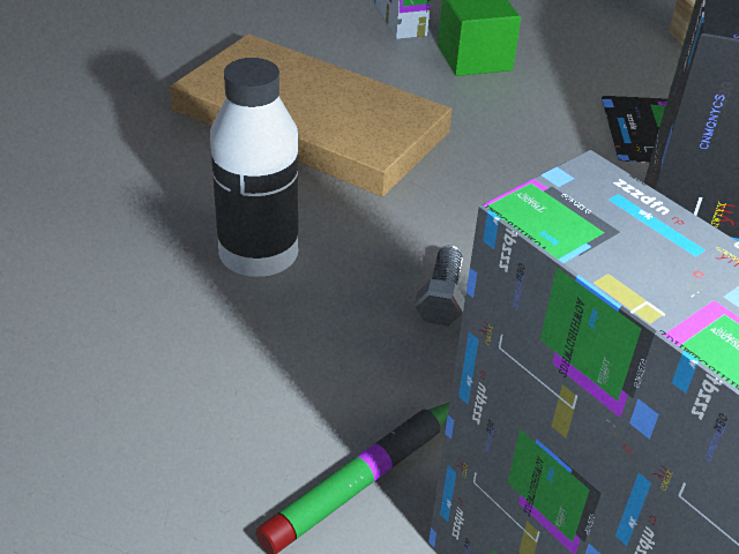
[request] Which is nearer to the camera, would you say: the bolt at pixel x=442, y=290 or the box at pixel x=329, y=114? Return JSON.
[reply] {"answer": "bolt"}
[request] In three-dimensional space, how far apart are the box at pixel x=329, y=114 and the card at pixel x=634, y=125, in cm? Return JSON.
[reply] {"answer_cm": 23.2}
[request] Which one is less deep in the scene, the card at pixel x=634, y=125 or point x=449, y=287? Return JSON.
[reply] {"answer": "point x=449, y=287"}
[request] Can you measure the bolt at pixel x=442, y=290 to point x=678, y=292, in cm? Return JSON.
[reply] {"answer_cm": 26.9}
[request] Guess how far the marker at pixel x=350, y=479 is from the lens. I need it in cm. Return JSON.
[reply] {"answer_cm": 49.0}
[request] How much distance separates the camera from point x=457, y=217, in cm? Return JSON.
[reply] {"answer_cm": 66.7}
